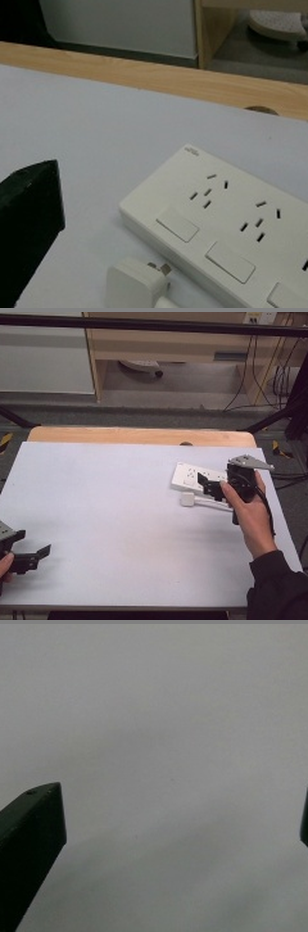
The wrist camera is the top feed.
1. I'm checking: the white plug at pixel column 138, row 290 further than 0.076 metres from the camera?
yes
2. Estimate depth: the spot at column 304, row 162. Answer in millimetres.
267 millimetres
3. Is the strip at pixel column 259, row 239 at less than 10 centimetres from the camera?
no
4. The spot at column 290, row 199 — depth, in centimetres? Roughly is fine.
21 centimetres
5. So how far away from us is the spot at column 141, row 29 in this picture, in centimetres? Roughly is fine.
153 centimetres
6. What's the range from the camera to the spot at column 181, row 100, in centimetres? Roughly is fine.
36 centimetres
